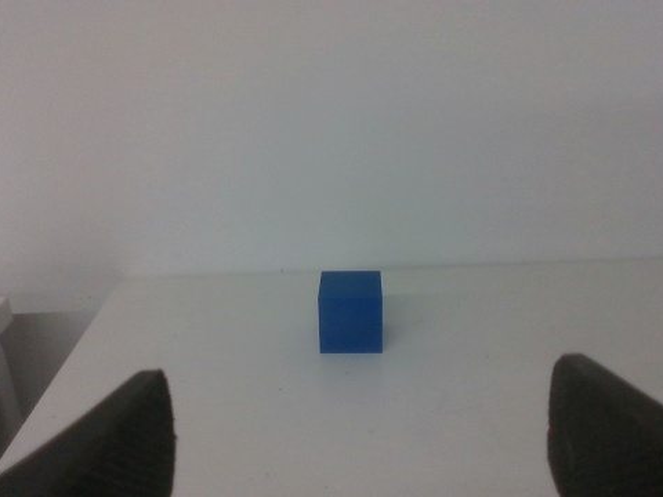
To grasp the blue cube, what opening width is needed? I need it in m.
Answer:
approx. 0.048 metres
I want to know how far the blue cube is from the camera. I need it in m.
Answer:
approx. 0.487 metres
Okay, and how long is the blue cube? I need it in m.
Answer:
approx. 0.070 metres
